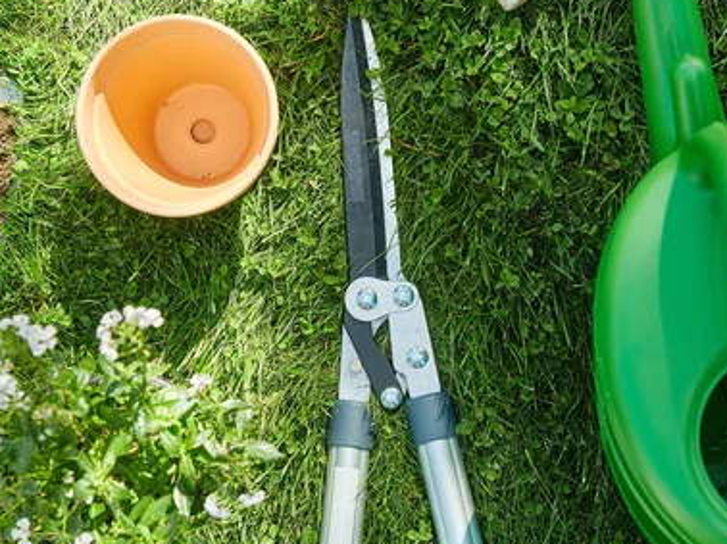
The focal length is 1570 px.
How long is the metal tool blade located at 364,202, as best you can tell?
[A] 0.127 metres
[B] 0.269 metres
B
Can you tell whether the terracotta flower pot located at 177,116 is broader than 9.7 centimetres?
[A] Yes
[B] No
A
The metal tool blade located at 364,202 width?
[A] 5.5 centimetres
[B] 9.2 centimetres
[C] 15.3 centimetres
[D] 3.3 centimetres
D
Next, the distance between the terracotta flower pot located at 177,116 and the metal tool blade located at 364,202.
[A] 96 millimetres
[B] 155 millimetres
B
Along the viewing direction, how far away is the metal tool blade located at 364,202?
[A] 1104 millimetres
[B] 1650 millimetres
A
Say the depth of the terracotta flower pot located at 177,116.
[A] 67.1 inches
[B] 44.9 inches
B
